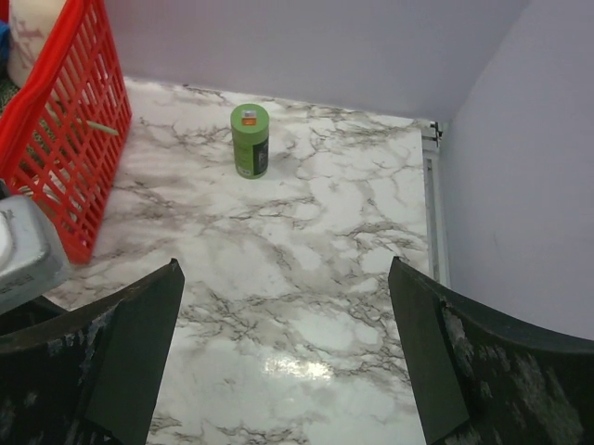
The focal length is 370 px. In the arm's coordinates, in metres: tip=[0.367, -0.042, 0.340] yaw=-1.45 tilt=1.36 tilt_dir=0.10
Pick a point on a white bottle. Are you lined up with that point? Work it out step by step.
White bottle: at (32, 19)
Where the gripper would land if lowered vertically: (268, 366)
Offset right in the image ~ -0.255 m
Offset up in the image ~ 0.307 m
Image right, in the arm's axes = (cos(yaw), sin(yaw)) = (cos(-1.45), sin(-1.45)) = (0.121, -0.993)
Image up, in the arm's axes = (-sin(yaw), cos(yaw)) = (0.993, 0.121)
Move = offset right * image right + offset up * image up = -0.255 * (0.121, -0.993) + 0.307 * (0.993, 0.121) = (0.274, 0.290) m
New position = tip + move = (0.367, -0.042) + (0.274, 0.290) = (0.641, 0.248) m
Distance to move = sqrt(0.274**2 + 0.290**2) = 0.399 m
Lined up (within 0.02 m)? 0.399 >= 0.02, so no
